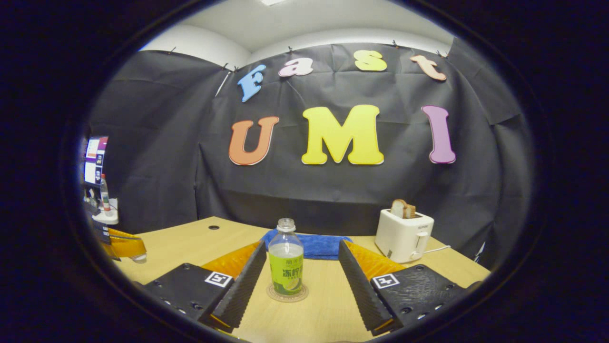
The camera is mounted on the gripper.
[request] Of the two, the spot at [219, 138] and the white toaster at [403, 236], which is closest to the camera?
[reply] white toaster at [403, 236]
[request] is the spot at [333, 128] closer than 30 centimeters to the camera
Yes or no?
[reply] no
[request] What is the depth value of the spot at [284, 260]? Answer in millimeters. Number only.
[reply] 214
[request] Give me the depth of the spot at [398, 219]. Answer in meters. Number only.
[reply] 0.377
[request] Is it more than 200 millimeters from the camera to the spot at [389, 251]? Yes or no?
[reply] yes
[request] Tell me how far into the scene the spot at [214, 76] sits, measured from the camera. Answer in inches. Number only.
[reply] 35.7
